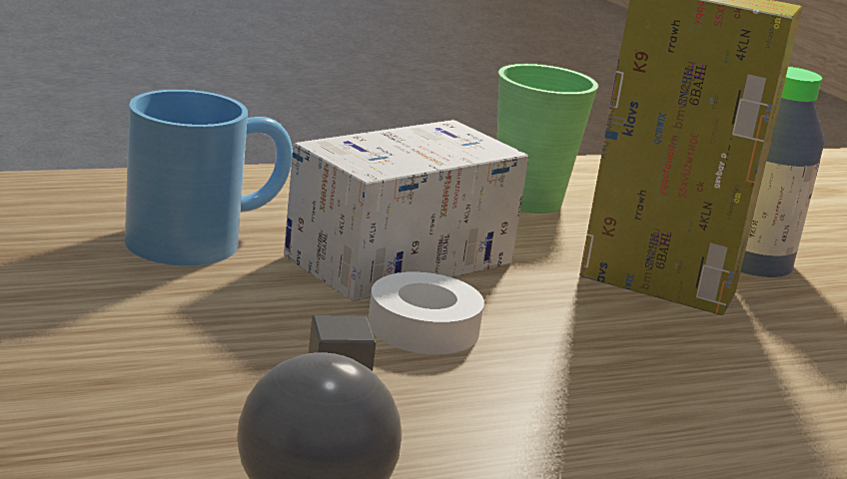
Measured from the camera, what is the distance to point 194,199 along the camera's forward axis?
2.418 ft

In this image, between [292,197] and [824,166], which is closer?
[292,197]

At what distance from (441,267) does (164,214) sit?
0.161 meters

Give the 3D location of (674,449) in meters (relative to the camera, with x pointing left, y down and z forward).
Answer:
(-0.119, 0.100, 0.630)

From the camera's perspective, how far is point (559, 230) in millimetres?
873

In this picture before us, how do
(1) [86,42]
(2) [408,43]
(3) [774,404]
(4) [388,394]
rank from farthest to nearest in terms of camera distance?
1. (2) [408,43]
2. (1) [86,42]
3. (3) [774,404]
4. (4) [388,394]

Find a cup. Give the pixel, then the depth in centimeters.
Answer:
(544, 127), 86.4 centimeters

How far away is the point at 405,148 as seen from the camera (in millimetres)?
768

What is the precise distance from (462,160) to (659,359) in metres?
0.159

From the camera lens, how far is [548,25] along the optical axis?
4.222 meters

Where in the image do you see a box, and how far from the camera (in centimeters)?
[687,146], 75.4 centimeters

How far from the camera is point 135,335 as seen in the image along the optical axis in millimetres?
669

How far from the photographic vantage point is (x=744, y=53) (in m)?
0.725

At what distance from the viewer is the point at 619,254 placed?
0.791 meters

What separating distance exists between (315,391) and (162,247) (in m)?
0.262

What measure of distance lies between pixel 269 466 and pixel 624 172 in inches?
13.36

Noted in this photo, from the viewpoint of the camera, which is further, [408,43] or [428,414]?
[408,43]

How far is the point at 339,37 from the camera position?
12.355 feet

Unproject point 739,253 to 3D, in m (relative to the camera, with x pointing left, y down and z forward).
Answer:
(-0.184, 0.008, 0.772)
